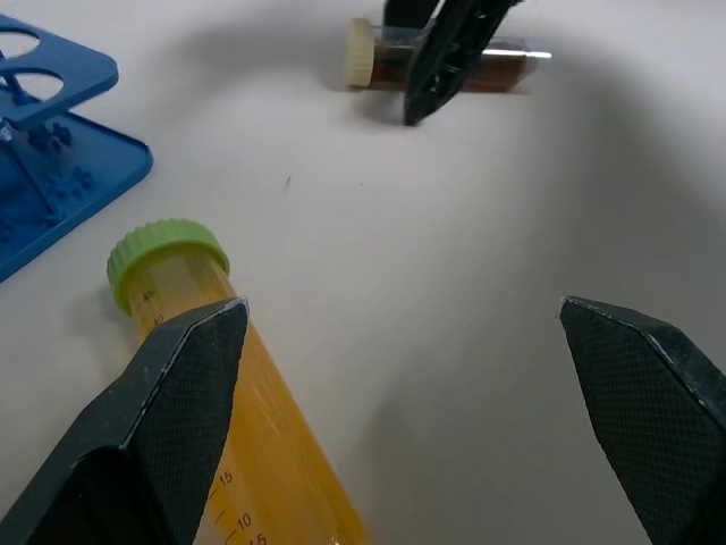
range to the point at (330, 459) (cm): 11.7
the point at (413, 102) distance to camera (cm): 21.2
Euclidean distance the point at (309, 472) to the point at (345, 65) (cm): 22.9
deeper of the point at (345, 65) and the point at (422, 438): point at (345, 65)
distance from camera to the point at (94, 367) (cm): 13.2
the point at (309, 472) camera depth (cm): 9.9
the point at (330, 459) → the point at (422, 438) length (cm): 2.5
